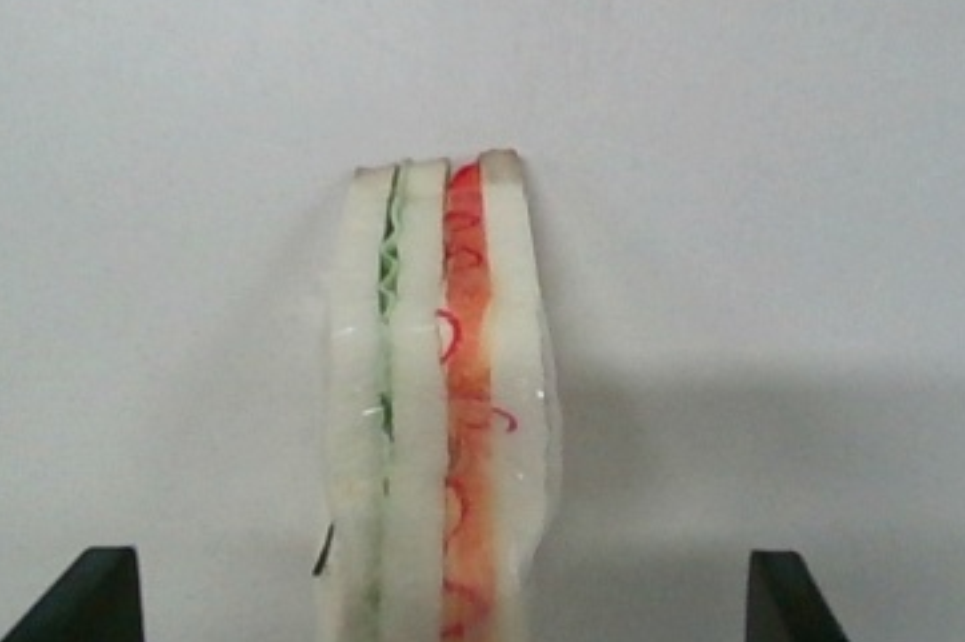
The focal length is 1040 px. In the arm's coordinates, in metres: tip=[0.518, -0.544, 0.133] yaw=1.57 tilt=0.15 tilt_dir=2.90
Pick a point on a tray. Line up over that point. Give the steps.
Tray: at (51, 142)
Where the gripper would land: (462, 473)
Gap right in the picture ≈ -0.112 m
Gap up in the picture ≈ 0.076 m
Picture right, in the arm's axes = (cos(yaw), sin(yaw)) = (cos(1.57), sin(1.57)) = (0.001, 1.000)
Picture up, in the arm's axes = (-sin(yaw), cos(yaw)) = (-1.000, 0.001)
Move = gap right * picture right + gap up * picture up = -0.112 * (0.001, 1.000) + 0.076 * (-1.000, 0.001) = (-0.076, -0.112) m
Goal = tip + move = (0.518, -0.544) + (-0.076, -0.112) = (0.442, -0.656) m
Length of the move = sqrt((-0.076)^2 + (-0.112)^2) = 0.135 m
Lined up before the move (within 0.02 m)? 0.135 >= 0.02, so no
